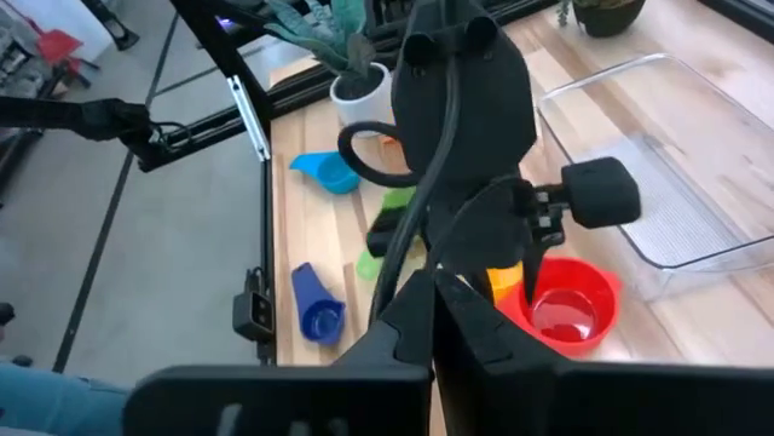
<question>How far forward of the tool tip is the red cup seen at [569, 307], along the tool axis?</question>
<answer>Something like 9.4 inches.</answer>
<question>tell me up or down in the wrist image to point at the red cup seen at [569, 307]</question>
<answer>Camera frame says down.</answer>
<question>What left-right shift would put the TCP in line with the red cup seen at [569, 307]?</question>
<answer>For the red cup seen at [569, 307]: 6.6 inches right.</answer>
